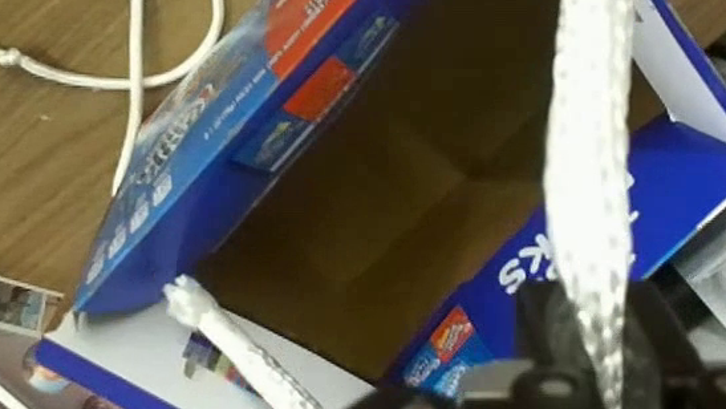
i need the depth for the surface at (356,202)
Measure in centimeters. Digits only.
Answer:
60.5
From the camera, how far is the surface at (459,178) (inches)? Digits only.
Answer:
23.8
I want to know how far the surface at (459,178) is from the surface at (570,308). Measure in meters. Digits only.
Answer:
0.454
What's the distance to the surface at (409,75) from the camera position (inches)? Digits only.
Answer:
22.7
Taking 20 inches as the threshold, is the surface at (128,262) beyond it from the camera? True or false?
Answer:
False.
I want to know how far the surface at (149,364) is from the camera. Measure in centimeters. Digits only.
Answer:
39.1
